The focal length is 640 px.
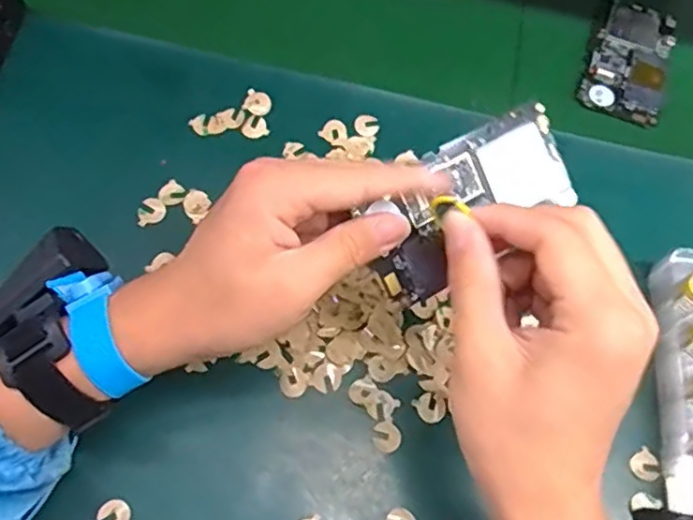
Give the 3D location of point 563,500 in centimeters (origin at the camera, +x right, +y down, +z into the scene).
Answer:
(8.7, 9.7, 26.2)

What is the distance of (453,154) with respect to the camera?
1.112 ft

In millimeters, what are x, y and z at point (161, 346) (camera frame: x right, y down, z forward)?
(-88, 41, 308)

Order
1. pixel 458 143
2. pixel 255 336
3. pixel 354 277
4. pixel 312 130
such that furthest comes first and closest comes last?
pixel 312 130
pixel 354 277
pixel 458 143
pixel 255 336

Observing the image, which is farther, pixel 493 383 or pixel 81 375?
pixel 81 375

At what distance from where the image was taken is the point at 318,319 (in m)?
0.410

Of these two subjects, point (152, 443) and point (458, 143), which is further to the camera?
point (152, 443)

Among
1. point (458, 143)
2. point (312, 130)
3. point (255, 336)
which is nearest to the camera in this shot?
point (255, 336)

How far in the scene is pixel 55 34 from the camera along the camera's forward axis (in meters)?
0.476

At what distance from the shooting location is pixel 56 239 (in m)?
0.344

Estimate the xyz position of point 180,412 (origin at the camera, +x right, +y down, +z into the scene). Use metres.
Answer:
(-0.100, 0.092, 0.392)

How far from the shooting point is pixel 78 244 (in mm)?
354

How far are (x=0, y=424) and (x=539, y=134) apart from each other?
0.311 meters

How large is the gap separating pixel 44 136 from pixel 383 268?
0.278 meters

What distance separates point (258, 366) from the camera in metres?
0.402

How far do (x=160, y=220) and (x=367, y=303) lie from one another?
0.154 metres

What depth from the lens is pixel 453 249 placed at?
0.292m

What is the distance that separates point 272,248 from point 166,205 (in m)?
0.176

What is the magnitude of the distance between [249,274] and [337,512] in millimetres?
168

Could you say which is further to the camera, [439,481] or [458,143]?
[439,481]

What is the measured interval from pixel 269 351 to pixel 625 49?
385 mm

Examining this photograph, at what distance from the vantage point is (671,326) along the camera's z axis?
40.5 centimetres

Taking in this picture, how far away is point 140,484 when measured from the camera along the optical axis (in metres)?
0.375
